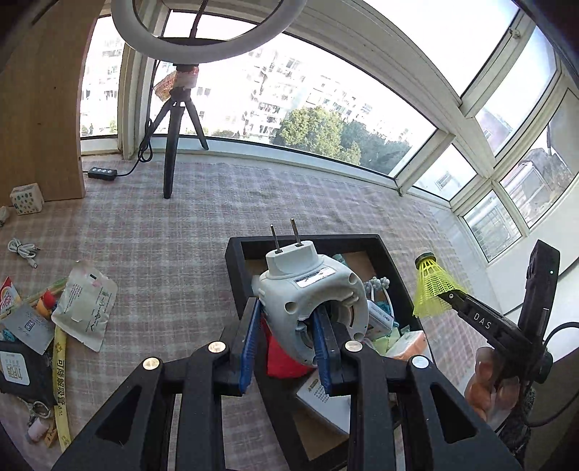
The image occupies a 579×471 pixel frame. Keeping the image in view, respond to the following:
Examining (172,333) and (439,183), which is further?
(439,183)

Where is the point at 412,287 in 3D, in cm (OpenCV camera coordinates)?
(31.4, 10.3, 48.3)

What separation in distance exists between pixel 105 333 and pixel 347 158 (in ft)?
2.351

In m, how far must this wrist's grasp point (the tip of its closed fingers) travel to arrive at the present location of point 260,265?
0.215

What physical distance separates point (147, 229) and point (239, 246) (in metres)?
0.153

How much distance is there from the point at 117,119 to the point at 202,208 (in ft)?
0.868

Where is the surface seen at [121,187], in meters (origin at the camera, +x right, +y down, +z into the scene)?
(-0.297, -0.106, 0.310)

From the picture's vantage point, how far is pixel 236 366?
69 mm

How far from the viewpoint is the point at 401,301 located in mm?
390

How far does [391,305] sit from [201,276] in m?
0.334

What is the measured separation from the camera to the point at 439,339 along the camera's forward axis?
0.425 m

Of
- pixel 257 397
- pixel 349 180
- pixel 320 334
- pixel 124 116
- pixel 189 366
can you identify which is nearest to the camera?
pixel 189 366

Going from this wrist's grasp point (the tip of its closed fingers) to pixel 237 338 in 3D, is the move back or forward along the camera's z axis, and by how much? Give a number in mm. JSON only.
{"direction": "back", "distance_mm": 49}

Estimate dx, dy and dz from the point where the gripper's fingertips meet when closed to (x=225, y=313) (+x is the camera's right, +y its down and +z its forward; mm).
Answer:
(-81, 55, 151)

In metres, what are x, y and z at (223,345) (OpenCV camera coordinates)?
(-0.024, 0.038, 0.076)

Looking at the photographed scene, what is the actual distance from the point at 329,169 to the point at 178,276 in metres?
0.493

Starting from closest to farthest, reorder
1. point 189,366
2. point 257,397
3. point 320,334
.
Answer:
point 189,366 → point 320,334 → point 257,397

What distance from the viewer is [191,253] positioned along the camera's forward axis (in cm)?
30.9

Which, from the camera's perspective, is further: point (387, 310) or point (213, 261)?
point (387, 310)

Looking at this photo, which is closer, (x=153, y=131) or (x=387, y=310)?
(x=153, y=131)

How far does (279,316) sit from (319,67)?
49.4 centimetres

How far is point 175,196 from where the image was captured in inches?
13.79

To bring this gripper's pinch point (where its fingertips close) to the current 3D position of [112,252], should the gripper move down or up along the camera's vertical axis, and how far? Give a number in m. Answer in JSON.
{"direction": "up", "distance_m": 0.025}

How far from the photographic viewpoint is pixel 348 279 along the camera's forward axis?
10.8 cm

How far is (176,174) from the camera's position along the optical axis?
378 mm

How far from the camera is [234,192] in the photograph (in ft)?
1.354

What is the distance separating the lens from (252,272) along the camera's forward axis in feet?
1.079
